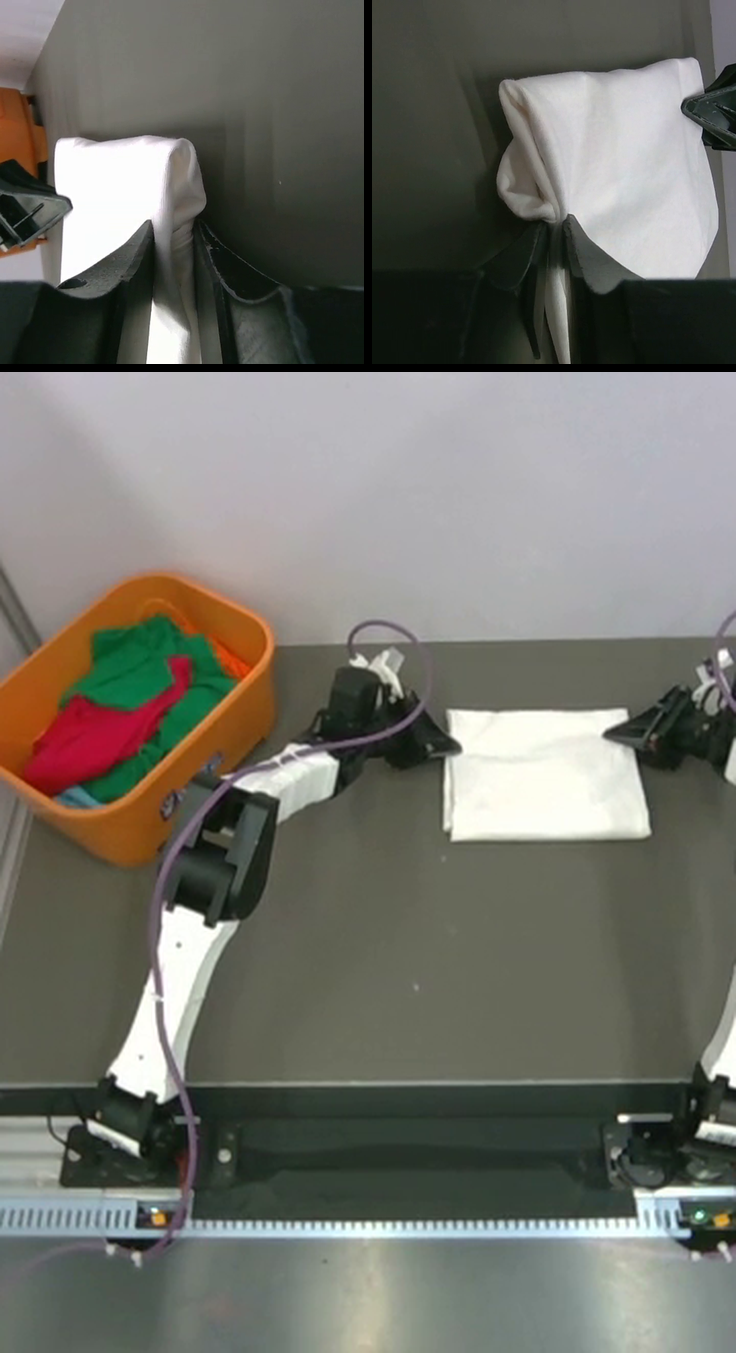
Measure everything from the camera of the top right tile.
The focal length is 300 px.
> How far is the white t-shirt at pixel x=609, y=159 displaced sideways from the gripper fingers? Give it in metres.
Right 0.033 m
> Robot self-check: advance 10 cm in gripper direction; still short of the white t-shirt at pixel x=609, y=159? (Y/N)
N
